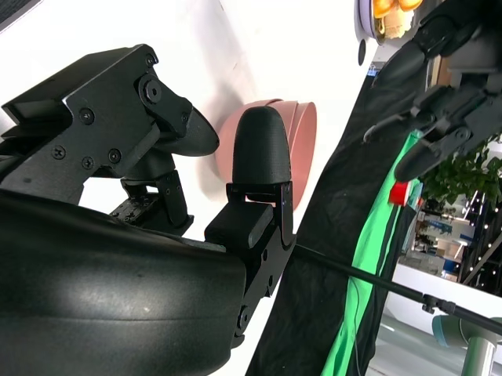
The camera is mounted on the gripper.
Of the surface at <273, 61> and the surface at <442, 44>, the surface at <273, 61> is lower.
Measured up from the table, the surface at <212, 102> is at 0 cm.
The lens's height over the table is 22 cm.
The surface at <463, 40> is 21 cm above the table.
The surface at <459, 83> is 22 cm above the table.
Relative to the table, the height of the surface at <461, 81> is 22 cm.
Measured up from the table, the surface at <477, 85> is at 23 cm.
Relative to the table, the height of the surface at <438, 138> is 21 cm.
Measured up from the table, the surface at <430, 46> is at 19 cm.
